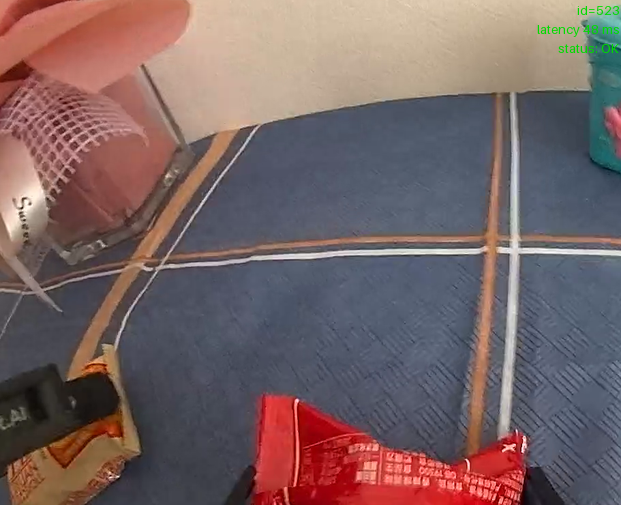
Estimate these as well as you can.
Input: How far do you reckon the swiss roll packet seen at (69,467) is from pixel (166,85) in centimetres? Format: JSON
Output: {"result_cm": 32.1}
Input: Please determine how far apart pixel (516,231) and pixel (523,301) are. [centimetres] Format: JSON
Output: {"result_cm": 3.9}
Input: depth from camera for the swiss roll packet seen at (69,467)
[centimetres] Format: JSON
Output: {"result_cm": 14.3}
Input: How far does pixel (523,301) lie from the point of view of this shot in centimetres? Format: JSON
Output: {"result_cm": 14.3}
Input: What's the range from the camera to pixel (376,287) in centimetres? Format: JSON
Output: {"result_cm": 17.5}
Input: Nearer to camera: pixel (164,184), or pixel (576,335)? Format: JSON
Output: {"result": "pixel (576,335)"}
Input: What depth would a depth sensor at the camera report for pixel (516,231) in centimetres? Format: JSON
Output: {"result_cm": 16.8}
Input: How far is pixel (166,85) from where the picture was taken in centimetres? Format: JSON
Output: {"result_cm": 35.2}
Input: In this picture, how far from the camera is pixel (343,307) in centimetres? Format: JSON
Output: {"result_cm": 17.4}
